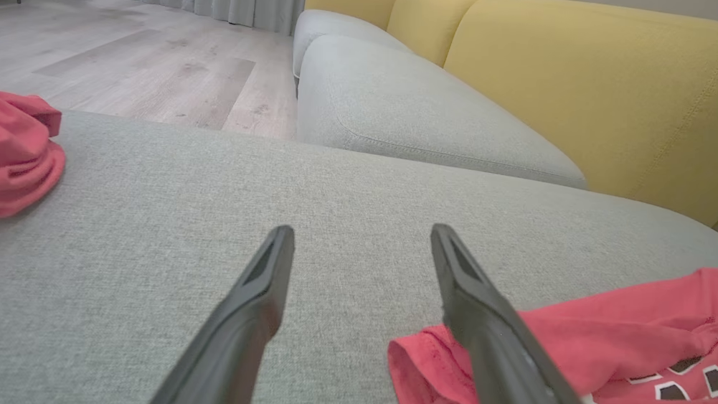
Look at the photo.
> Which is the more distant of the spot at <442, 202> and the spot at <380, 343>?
The spot at <442, 202>
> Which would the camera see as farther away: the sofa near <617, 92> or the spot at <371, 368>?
The sofa near <617, 92>
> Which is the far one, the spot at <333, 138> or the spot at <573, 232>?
The spot at <333, 138>
